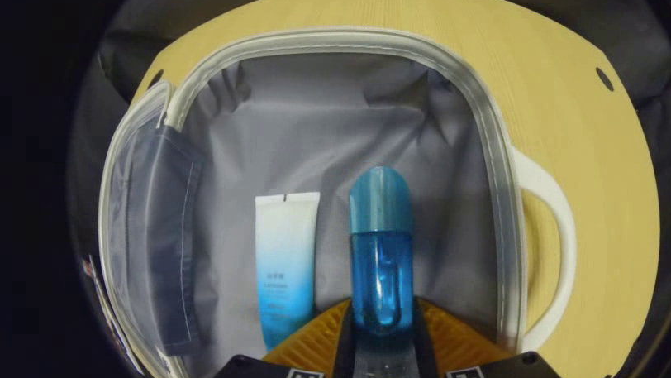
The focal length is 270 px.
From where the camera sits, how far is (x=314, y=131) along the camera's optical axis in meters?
0.193

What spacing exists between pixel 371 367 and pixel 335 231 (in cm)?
9.6

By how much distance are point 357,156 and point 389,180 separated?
0.041 metres

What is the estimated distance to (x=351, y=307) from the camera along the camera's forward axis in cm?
14.2

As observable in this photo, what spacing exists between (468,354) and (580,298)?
16.0 centimetres

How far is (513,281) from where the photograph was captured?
0.314 feet

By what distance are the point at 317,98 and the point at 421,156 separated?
3.46 inches

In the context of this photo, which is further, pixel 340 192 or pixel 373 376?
pixel 340 192

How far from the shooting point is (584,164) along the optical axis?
17.3 cm

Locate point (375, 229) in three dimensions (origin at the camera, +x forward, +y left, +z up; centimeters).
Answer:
(14.2, -2.1, -2.4)

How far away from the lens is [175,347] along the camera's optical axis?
0.416ft

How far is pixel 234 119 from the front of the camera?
0.195 meters

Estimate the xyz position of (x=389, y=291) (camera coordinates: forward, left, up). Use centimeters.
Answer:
(13.2, -2.8, -6.1)

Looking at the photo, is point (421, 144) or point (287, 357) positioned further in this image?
point (421, 144)

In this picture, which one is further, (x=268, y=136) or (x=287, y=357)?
(x=268, y=136)

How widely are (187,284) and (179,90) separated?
15.3 centimetres

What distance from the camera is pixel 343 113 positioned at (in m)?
0.192

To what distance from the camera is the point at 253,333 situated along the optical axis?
0.522 feet

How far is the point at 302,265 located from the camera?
160 mm

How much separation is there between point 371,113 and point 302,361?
0.177 meters

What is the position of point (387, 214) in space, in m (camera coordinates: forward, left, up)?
(0.143, -0.028, -0.015)
